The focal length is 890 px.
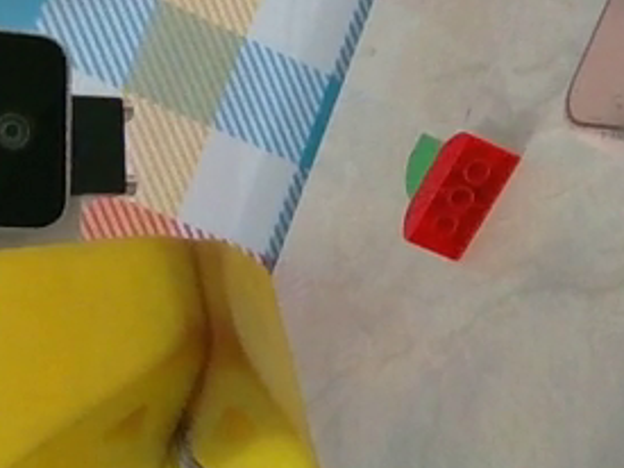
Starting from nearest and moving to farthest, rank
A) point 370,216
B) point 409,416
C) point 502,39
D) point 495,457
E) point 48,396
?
point 48,396 → point 495,457 → point 409,416 → point 502,39 → point 370,216

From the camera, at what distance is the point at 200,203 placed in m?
0.786

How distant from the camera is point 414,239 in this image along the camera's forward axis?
0.475 meters

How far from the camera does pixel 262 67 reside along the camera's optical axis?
31.62 inches

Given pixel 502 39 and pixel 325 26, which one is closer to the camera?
pixel 502 39

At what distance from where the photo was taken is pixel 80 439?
0.091 meters

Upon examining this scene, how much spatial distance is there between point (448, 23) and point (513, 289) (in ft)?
0.788

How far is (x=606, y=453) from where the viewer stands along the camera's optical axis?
0.346 meters

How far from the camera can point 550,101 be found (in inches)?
18.21

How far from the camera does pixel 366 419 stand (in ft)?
1.671

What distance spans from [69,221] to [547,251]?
28.4 cm

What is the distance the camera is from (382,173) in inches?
24.09

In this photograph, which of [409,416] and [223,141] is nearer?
[409,416]

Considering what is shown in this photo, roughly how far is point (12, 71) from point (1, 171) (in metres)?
0.021

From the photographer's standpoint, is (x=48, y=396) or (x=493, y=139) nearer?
(x=48, y=396)

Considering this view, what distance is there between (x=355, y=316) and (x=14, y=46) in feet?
1.345

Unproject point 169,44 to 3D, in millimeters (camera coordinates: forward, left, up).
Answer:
(770, 126, 167)

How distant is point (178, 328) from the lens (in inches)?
3.64

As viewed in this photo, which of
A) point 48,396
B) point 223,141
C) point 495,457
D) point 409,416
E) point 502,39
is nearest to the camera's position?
point 48,396

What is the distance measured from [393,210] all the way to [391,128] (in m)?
0.076

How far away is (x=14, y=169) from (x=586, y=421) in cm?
26.1

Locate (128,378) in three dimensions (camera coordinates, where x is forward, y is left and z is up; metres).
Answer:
(0.091, 0.019, -0.015)

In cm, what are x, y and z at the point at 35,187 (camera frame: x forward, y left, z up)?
(17.9, 5.7, 1.0)
